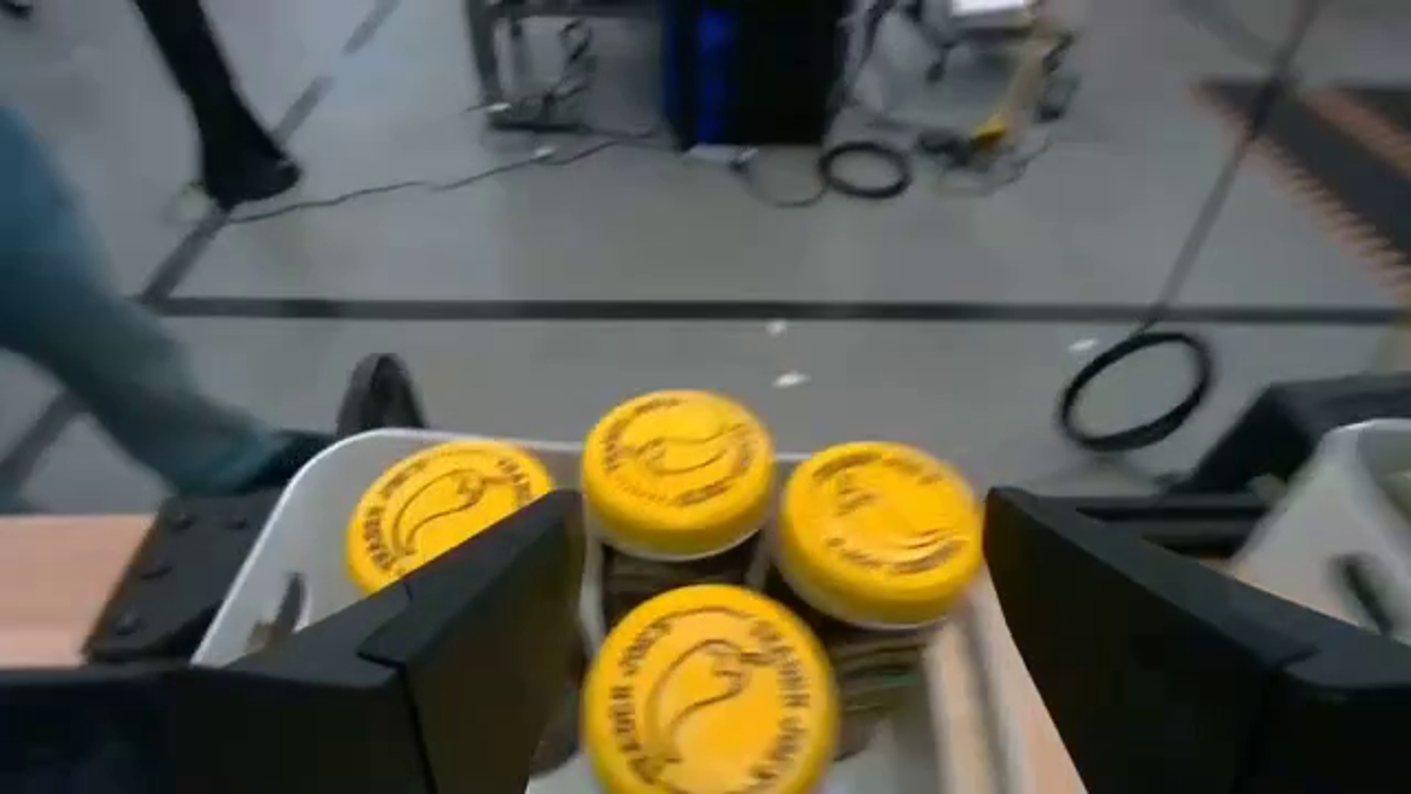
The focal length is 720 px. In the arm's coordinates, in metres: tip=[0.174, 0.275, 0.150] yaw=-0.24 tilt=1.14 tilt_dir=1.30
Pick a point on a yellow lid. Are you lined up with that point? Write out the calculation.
Yellow lid: at (708, 691)
Going straight down, the gripper lands at: (745, 660)
Error right in the picture ≈ -0.008 m
Error up in the picture ≈ -0.007 m
Picture right, in the arm's axes = (cos(yaw), sin(yaw)) = (cos(-0.24), sin(-0.24)) = (0.971, -0.238)
Picture up, in the arm's axes = (-sin(yaw), cos(yaw)) = (0.238, 0.971)
Move = error right × picture right + error up × picture up = -0.008 × (0.971, -0.238) + (-0.007) × (0.238, 0.971) = (-0.009, -0.005) m
Target = tip + move = (0.174, 0.275) + (-0.009, -0.005) = (0.165, 0.270) m
Length of the move = √((-0.009)² + (-0.005)²) = 0.010 m
Lined up (within 0.02 m)? 0.010 < 0.02, so yes
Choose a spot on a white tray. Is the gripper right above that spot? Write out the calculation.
White tray: at (949, 748)
Going straight down, the gripper lands at: (745, 660)
Error right in the picture ≈ 0.062 m
Error up in the picture ≈ 0.006 m (measured in the arm's xy plane; from this camera angle, the point appears below the landing spot)
Picture right, in the arm's axes = (cos(yaw), sin(yaw)) = (cos(-0.24), sin(-0.24)) = (0.971, -0.238)
Picture up, in the arm's axes = (-sin(yaw), cos(yaw)) = (0.238, 0.971)
Move = error right × picture right + error up × picture up = 0.062 × (0.971, -0.238) + 0.006 × (0.238, 0.971) = (0.062, -0.009) m
Target = tip + move = (0.174, 0.275) + (0.062, -0.009) = (0.236, 0.266) m
Length of the move = √(0.062² + (-0.009)²) = 0.063 m
Lined up (within 0.02 m)? 0.063 ≥ 0.02, so no
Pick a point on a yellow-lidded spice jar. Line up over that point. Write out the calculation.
Yellow-lidded spice jar: at (677, 451)
Going straight down, the gripper lands at: (745, 660)
Error right in the picture ≈ -0.015 m
Error up in the picture ≈ 0.054 m
Picture right, in the arm's axes = (cos(yaw), sin(yaw)) = (cos(-0.24), sin(-0.24)) = (0.971, -0.238)
Picture up, in the arm's axes = (-sin(yaw), cos(yaw)) = (0.238, 0.971)
Move = error right × picture right + error up × picture up = -0.015 × (0.971, -0.238) + 0.054 × (0.238, 0.971) = (-0.002, 0.056) m
Target = tip + move = (0.174, 0.275) + (-0.002, 0.056) = (0.172, 0.331) m
Length of the move = √((-0.002)² + 0.056²) = 0.056 m
Lined up already (within 0.02 m)? 0.056 ≥ 0.02, so no
